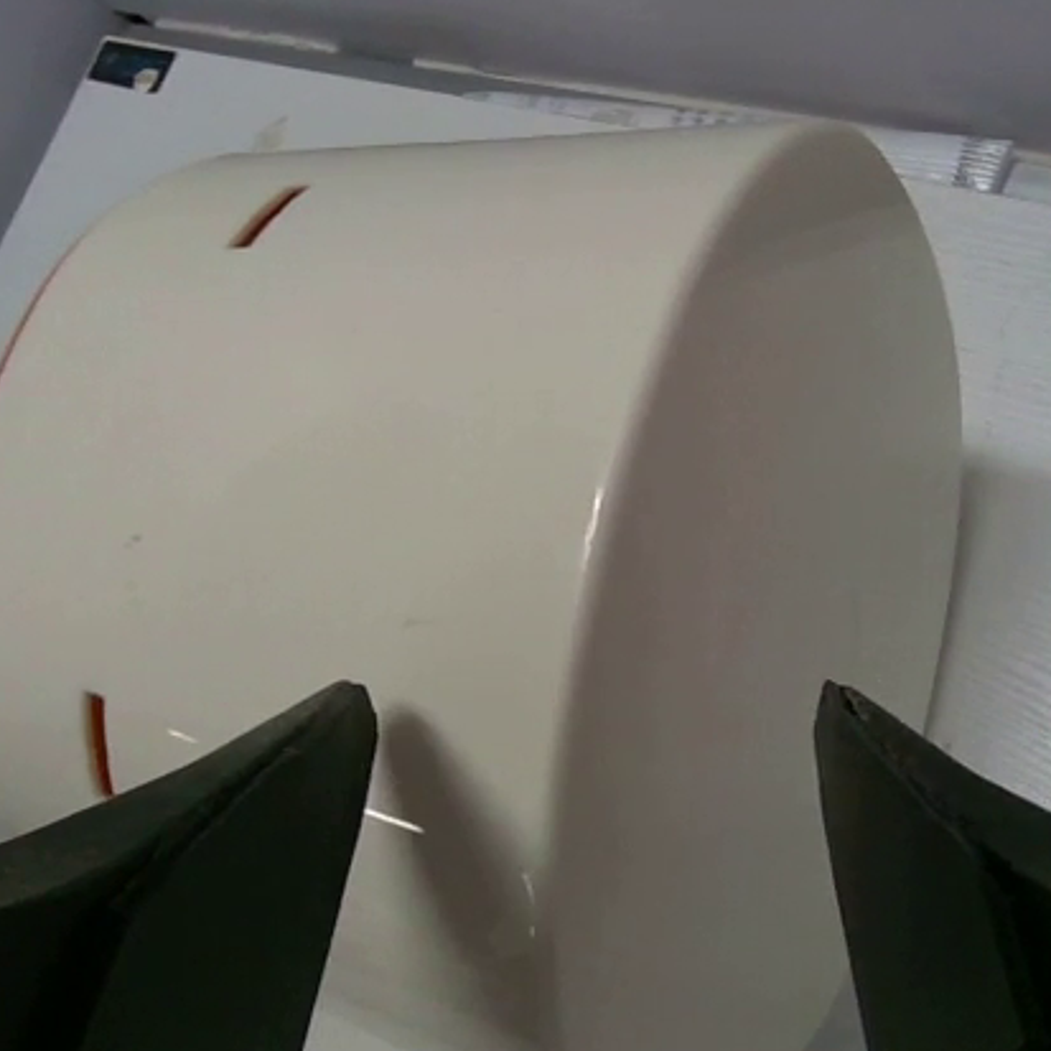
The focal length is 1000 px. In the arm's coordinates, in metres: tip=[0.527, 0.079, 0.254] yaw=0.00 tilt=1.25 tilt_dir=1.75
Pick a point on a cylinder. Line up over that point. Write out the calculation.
Cylinder: pixel (553, 441)
Spot straight below the gripper: (594, 706)
Gap right in the image ≈ 0.000 m
Gap up in the image ≈ 0.038 m
Image right, in the arm's axes = (cos(yaw), sin(yaw)) = (cos(0.00), sin(0.00)) = (1.000, 0.000)
Image up, in the arm's axes = (-sin(yaw), cos(yaw)) = (0.000, 1.000)
Move = gap right × image right + gap up × image up = 0.000 × (1.000, 0.000) + 0.038 × (0.000, 1.000) = (0.000, 0.038) m
Goal = tip + move = (0.527, 0.079) + (0.000, 0.038) = (0.527, 0.117) m
Distance to move = √(0.000² + 0.038²) = 0.038 m
Lined up before moving (within 0.02 m)? 0.038 ≥ 0.02, so no
